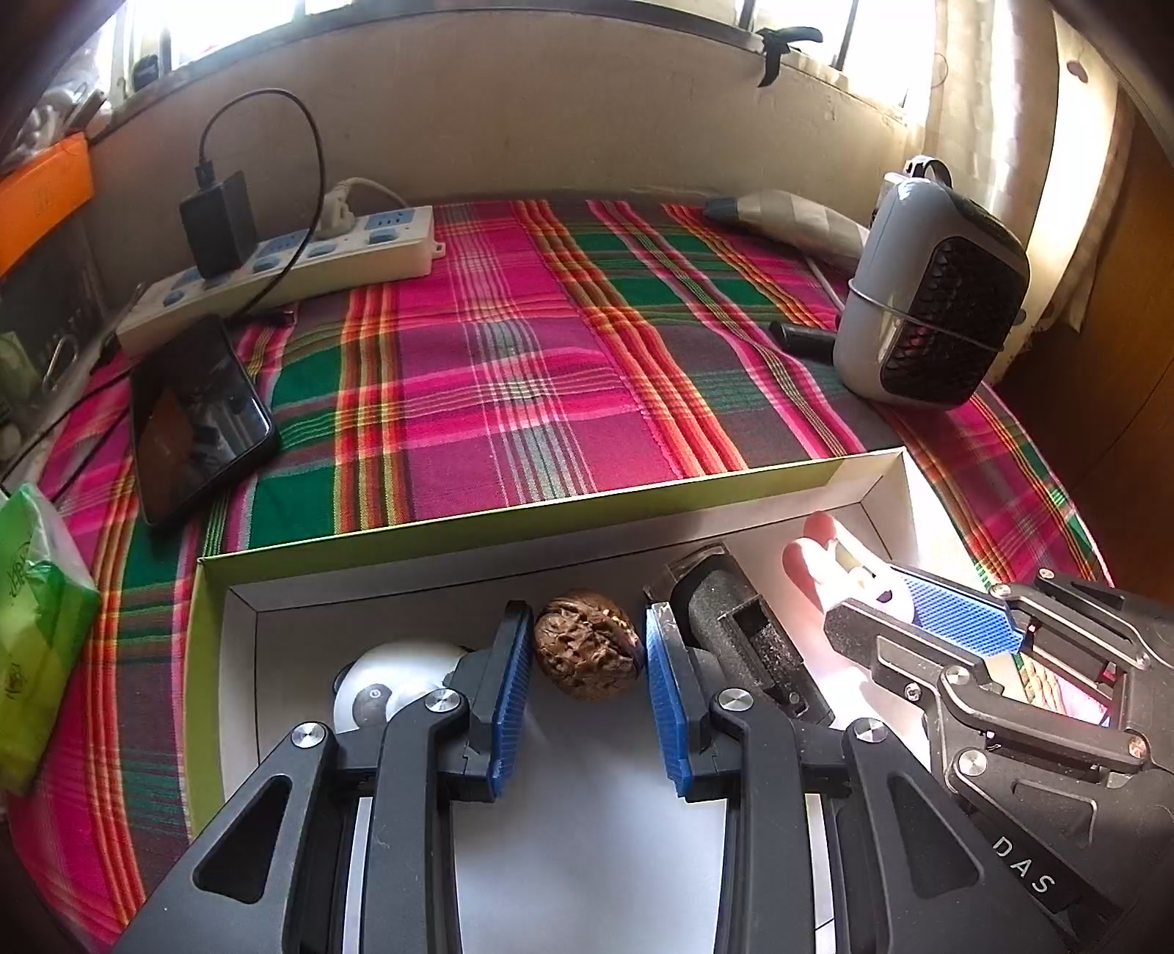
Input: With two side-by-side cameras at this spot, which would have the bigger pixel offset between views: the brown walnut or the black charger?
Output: The brown walnut
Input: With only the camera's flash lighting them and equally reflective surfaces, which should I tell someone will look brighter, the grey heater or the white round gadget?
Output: The white round gadget
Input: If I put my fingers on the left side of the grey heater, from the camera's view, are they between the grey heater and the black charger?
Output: Yes
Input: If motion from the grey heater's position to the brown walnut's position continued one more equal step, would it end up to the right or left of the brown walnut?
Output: Left
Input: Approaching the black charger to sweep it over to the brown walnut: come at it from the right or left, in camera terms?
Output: Left
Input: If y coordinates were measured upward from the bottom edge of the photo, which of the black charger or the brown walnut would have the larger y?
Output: The black charger
